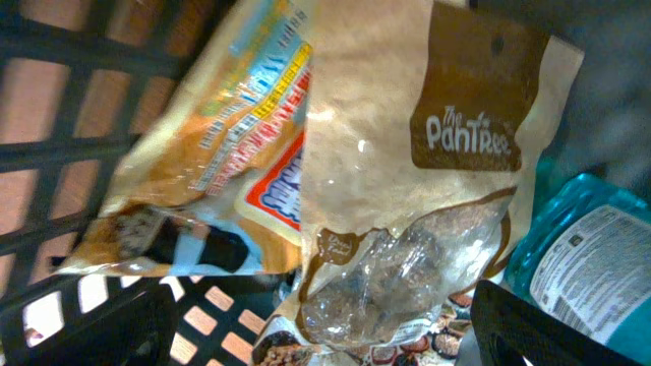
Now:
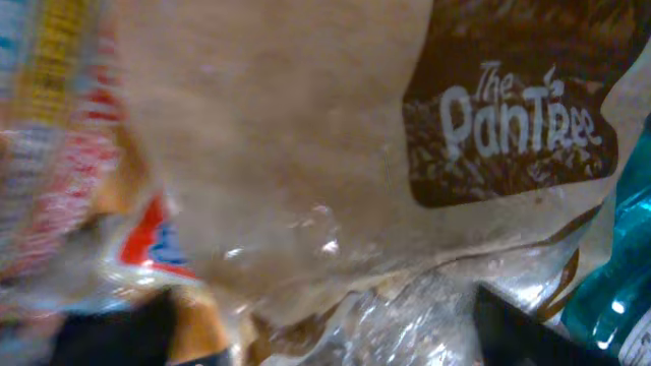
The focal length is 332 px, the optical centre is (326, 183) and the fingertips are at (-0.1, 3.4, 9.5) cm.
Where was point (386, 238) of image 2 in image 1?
[399, 180]
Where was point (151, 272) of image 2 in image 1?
[258, 211]
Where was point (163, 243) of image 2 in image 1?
[269, 193]
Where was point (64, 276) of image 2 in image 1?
[222, 202]
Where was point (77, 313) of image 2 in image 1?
[218, 228]
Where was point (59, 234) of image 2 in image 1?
[229, 176]
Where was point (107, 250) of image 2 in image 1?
[243, 192]
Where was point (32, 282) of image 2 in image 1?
[210, 200]
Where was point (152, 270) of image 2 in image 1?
[259, 210]
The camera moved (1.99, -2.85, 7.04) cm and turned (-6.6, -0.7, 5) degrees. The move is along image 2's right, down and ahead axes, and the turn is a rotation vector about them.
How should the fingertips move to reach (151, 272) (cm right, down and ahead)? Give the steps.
In image 1: (258, 211)
Lens distortion: small
Corrected for the turn = (258, 211) rotated by (6.6, 0.7, -5) degrees = (263, 178)
Parallax in x = 263 - 151 = 112 px
Pixels from centre = 263 - 326 = -63 px
Depth = (focal length * move right - pixels from centre * move ahead) / parallax = (332 * 1.99 - (-63) * 7.04) / 112 = (660.68 - (-443.52)) / 112 = 1104.2 / 112 = 9.9 cm
Right of the camera = (x - centre x) * depth / focal length = (151 - 326) * 9.9 / 332 = -5.2 cm
Down from the camera = (y - centre y) * depth / focal length = (272 - 183) * 9.9 / 332 = 2.7 cm
From the fingertips = (right, down, depth) - fingertips = (-5.2, 2.7, 9.9) - (-0.1, 3.4, 9.5) = (-5.1, -0.7, 0.4) cm
Between the fingers? no
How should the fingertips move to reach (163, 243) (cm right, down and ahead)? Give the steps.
In image 1: (269, 193)
Lens distortion: small
Corrected for the turn = (269, 193) rotated by (6.6, 0.7, -5) degrees = (272, 160)
Parallax in x = 272 - 163 = 109 px
Pixels from centre = 272 - 326 = -54 px
Depth = (focal length * move right - pixels from centre * move ahead) / parallax = (332 * 1.99 - (-54) * 7.04) / 109 = (660.68 - (-380.16)) / 109 = 1040.84 / 109 = 9.5 cm
Right of the camera = (x - centre x) * depth / focal length = (163 - 326) * 9.5 / 332 = -4.7 cm
Down from the camera = (y - centre y) * depth / focal length = (243 - 183) * 9.5 / 332 = 1.7 cm
From the fingertips = (right, down, depth) - fingertips = (-4.7, 1.7, 9.5) - (-0.1, 3.4, 9.5) = (-4.6, -1.7, 0.0) cm
Between the fingers? maybe
